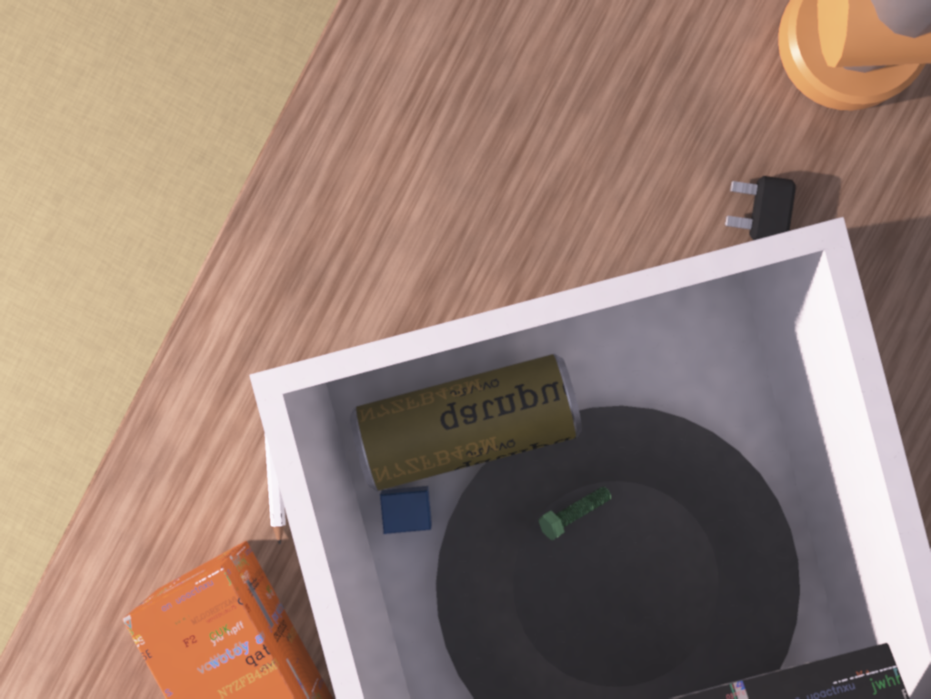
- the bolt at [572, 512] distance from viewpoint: 35.7 inches
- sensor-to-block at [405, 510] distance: 35.7 inches
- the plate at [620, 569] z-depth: 36.6 inches
